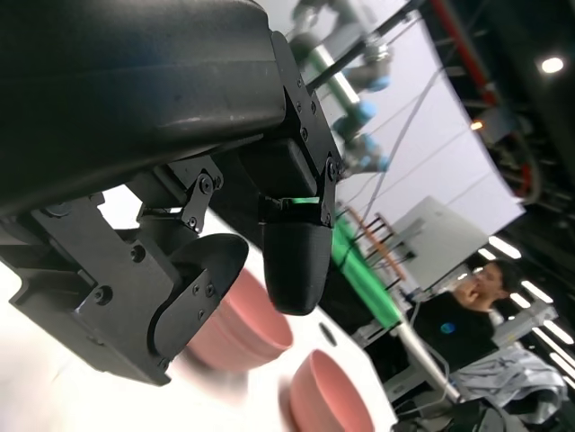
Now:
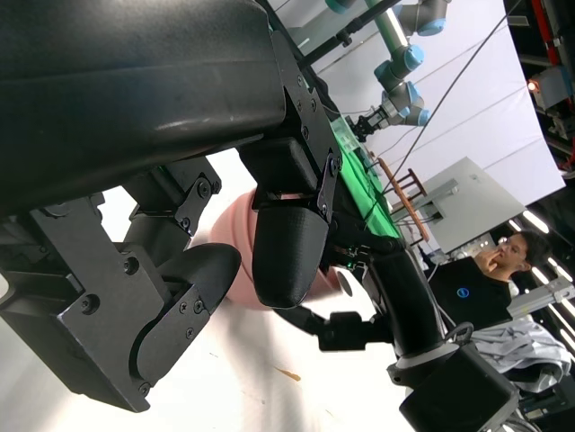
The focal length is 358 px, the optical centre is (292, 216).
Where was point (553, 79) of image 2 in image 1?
[494, 118]
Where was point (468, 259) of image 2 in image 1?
[446, 294]
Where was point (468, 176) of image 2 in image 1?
[433, 214]
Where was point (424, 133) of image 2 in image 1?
[385, 178]
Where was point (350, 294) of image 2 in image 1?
[334, 344]
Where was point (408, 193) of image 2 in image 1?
[379, 237]
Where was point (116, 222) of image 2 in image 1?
hidden
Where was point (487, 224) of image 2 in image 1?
[459, 257]
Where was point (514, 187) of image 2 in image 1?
[477, 219]
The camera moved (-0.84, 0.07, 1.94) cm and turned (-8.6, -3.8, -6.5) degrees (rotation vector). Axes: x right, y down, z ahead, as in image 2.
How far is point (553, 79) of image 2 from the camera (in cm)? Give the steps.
In image 1: (494, 118)
Lens distortion: small
Corrected for the turn = (494, 118) rotated by (8.6, 3.8, 6.5) degrees = (552, 79)
Parallax in x = 552 - 553 = -1 px, too small to triangulate
Depth ≈ 401.7 cm
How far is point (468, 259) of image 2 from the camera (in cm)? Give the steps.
In image 1: (446, 294)
Lens distortion: small
Corrected for the turn = (446, 294) rotated by (8.6, 3.8, 6.5) degrees = (464, 259)
Parallax in x = 464 - 468 = -4 px, too small to triangulate
Depth ≈ 170.7 cm
